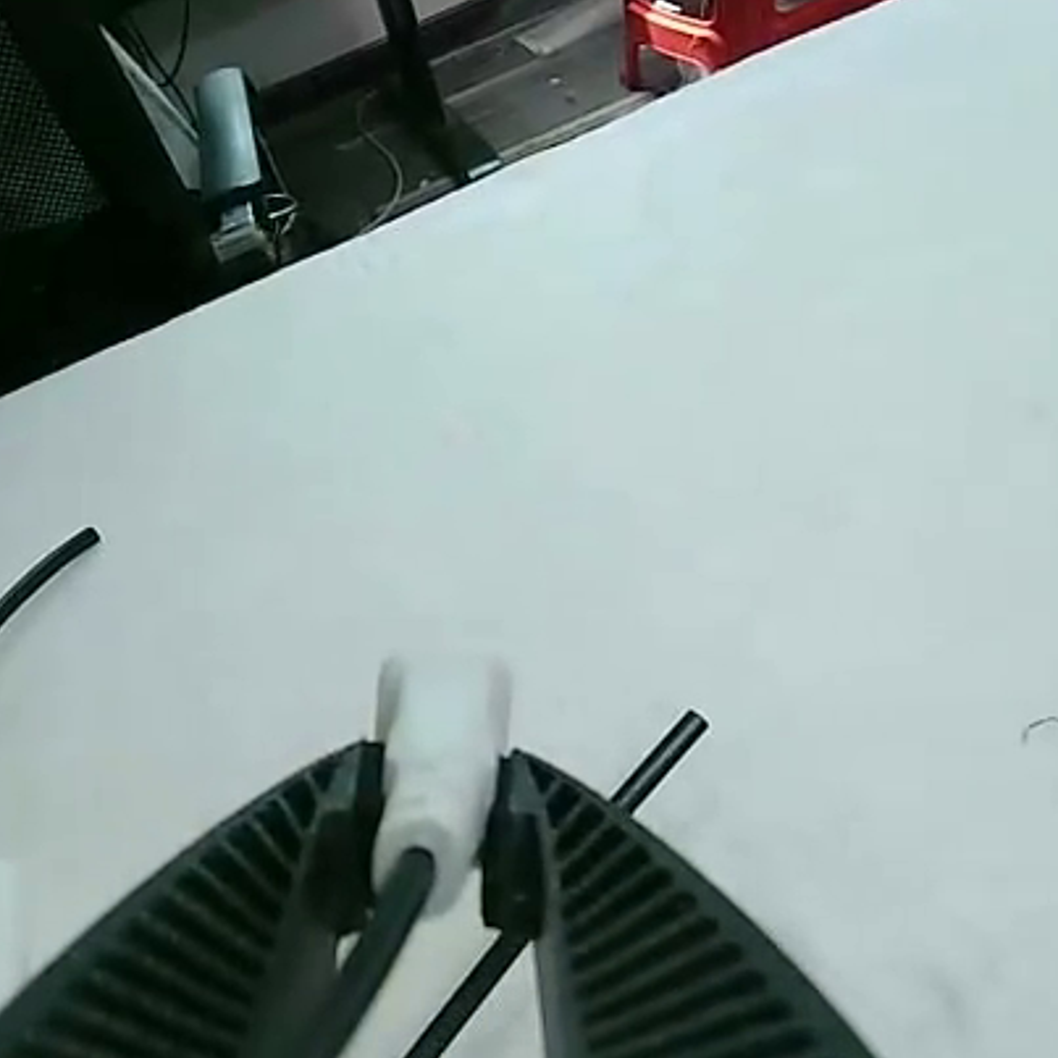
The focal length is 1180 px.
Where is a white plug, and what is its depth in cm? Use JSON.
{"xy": [442, 796], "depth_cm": 12.4}
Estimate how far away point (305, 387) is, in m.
0.390
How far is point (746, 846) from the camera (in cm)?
25.0
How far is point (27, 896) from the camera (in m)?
0.288
